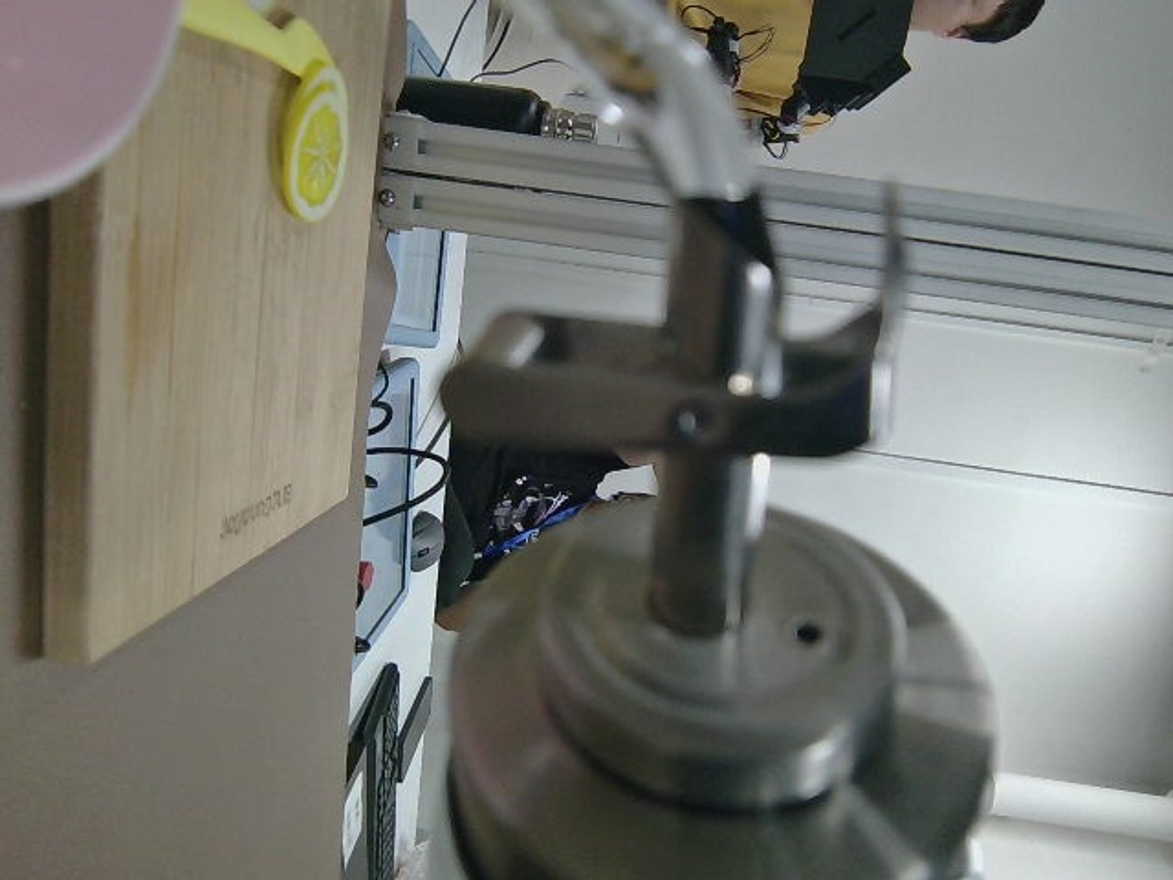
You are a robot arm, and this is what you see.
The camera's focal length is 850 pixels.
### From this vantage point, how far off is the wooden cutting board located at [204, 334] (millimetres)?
about 323 millimetres

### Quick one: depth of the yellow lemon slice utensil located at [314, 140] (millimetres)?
about 370 millimetres

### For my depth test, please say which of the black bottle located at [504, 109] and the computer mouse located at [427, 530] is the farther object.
the computer mouse

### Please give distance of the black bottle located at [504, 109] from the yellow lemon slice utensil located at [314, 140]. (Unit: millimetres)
about 266 millimetres

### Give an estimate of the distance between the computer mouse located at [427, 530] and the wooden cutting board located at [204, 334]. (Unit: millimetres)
about 853 millimetres

